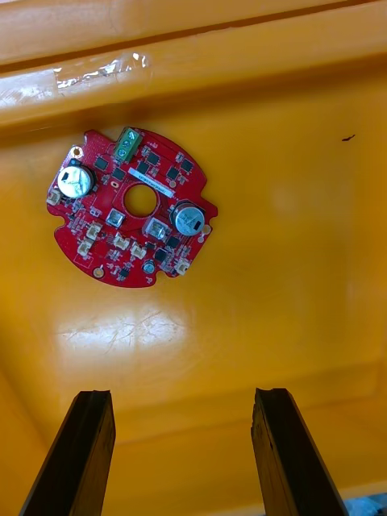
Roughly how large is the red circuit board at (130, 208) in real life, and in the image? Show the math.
Real size ~ 9.0 cm
Opposite edges: (62, 165), (197, 251)
Size in the image = sqrt((197 - 62)**2 + (251 - 165)**2) = 160 px
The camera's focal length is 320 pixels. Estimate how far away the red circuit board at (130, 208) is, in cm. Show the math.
Depth = focal length * real size / size in the image = 320 * 9.0 / 160 = 18.0 cm
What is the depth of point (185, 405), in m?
0.27
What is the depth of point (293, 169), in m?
0.19
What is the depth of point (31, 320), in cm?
21.8
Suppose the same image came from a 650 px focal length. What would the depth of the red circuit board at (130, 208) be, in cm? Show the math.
Depth = focal length * real size / size in the image = 650 * 9.0 / 160 = 36.6 cm
